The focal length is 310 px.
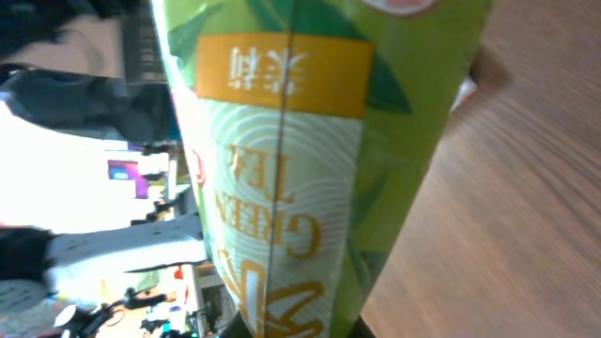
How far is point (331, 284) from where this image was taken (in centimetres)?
6.4

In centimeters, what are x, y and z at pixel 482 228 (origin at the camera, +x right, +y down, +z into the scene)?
(16.1, 5.3, 26.5)

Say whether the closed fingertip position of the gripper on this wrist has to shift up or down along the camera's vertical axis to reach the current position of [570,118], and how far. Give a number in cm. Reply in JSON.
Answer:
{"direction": "up", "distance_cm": 6.9}

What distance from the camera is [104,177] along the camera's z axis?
8.255ft

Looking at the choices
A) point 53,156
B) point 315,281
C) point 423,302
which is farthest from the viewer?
point 53,156

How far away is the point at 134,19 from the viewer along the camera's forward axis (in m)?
0.296

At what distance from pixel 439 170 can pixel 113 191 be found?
2.834m

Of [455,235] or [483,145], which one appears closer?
[483,145]

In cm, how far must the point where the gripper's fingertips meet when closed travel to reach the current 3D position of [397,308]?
31.2

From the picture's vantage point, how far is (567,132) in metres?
0.211

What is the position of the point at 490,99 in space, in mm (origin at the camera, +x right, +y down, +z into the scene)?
(164, -59, 257)

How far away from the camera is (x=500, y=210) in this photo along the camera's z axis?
0.251 metres

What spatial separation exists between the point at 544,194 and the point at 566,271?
55 mm

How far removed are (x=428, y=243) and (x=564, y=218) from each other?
123 mm

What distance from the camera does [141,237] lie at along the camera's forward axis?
44.1 cm

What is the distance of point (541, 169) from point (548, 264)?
70 mm

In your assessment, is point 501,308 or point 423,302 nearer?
point 501,308

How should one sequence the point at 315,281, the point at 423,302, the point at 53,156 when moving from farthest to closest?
1. the point at 53,156
2. the point at 423,302
3. the point at 315,281

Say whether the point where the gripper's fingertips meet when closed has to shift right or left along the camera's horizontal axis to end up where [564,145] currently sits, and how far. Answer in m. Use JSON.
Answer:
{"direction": "right", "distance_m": 0.188}

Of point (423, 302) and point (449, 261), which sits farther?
point (423, 302)

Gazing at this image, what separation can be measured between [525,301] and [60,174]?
298.0 cm

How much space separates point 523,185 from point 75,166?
2.933 m

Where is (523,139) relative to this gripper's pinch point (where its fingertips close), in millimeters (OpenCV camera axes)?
(176, -57, 140)

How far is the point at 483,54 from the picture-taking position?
263mm

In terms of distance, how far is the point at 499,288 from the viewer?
25.2 centimetres

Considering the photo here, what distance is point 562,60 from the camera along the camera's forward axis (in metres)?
0.214

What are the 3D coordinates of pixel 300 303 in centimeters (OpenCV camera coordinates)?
(0.0, 2.8, 6.4)
